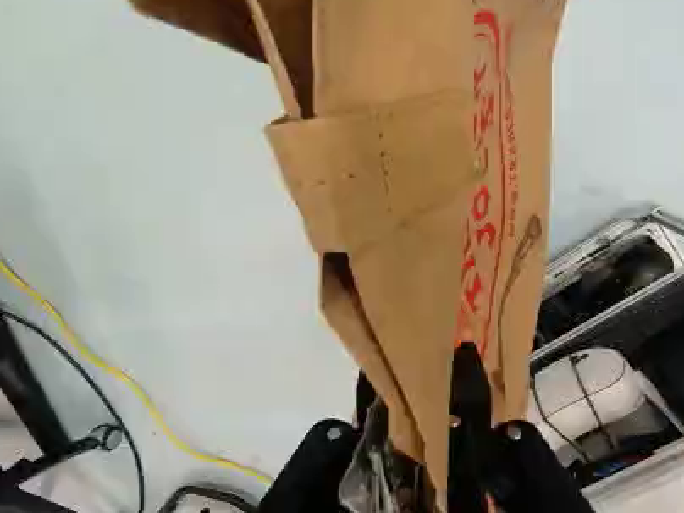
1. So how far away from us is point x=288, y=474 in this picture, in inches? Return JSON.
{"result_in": 4.6}
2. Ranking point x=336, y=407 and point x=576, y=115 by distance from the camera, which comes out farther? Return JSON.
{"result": "point x=336, y=407"}
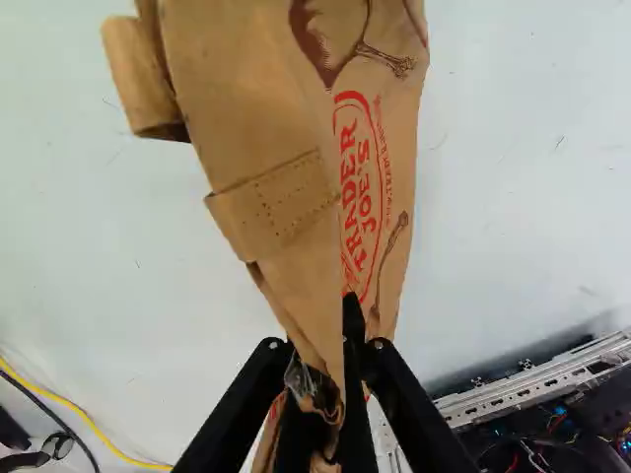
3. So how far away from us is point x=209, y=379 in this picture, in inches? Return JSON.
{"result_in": 20.9}
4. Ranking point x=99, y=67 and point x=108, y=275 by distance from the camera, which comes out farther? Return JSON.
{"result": "point x=108, y=275"}
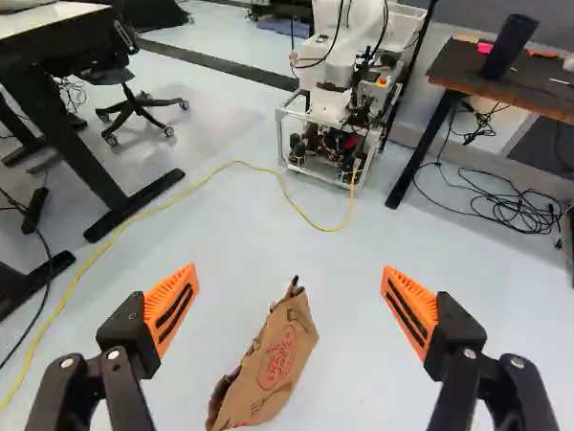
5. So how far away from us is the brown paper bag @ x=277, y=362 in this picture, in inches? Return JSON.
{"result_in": 25.5}
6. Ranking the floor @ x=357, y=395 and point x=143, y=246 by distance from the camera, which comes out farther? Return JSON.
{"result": "point x=143, y=246"}
